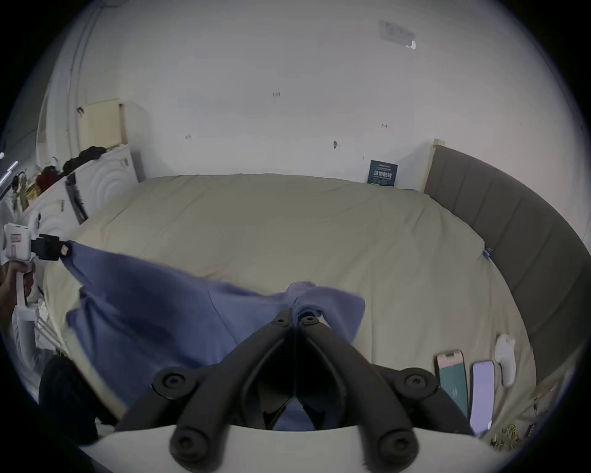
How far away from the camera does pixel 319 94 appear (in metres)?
0.738

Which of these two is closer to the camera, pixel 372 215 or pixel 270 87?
pixel 372 215

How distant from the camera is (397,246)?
0.427 metres

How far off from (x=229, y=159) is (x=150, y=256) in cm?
86.3

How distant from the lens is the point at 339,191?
74.4cm

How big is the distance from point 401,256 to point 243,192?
2.099ft

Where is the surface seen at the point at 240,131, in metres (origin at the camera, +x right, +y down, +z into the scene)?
(-0.335, -0.642, 0.912)

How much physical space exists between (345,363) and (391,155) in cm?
111.3

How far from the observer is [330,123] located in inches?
32.56

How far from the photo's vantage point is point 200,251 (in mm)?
406

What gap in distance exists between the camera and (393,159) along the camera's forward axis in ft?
2.880

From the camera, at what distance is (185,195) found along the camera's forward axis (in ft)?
2.317

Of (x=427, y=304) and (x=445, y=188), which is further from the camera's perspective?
(x=445, y=188)

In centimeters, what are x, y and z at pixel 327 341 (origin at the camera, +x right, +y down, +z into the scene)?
(1.5, 4.8, 7.1)

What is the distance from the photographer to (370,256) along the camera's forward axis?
0.399 meters

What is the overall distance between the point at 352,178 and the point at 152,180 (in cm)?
142.0

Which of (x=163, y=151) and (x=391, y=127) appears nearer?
(x=391, y=127)

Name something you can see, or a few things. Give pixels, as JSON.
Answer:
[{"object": "grey headboard", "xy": [526, 243]}]
